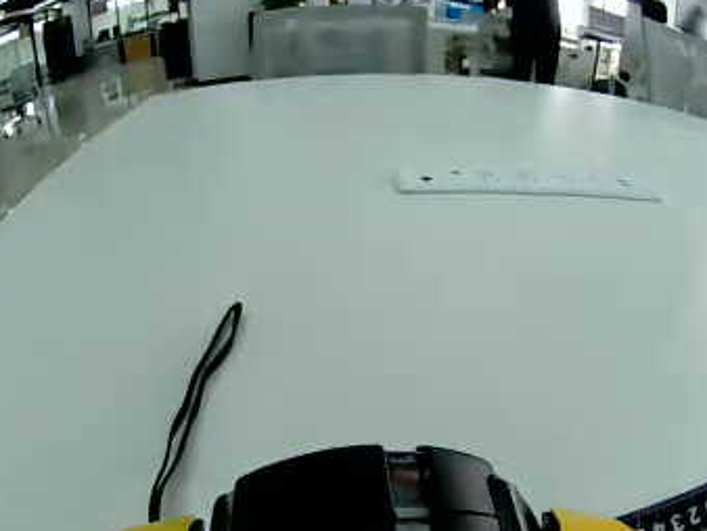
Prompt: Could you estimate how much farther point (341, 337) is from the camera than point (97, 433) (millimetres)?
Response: 53 mm

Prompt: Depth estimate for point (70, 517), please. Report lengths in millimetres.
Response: 143 mm

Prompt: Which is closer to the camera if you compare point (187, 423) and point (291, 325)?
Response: point (187, 423)

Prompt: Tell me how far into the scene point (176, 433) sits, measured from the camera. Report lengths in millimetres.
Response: 184 mm

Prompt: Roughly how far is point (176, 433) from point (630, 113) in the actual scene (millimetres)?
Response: 904 mm

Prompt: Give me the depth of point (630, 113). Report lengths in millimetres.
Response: 717 mm

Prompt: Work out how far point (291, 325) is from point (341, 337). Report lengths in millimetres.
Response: 30 mm

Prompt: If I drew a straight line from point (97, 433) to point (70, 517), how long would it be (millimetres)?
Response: 47 mm

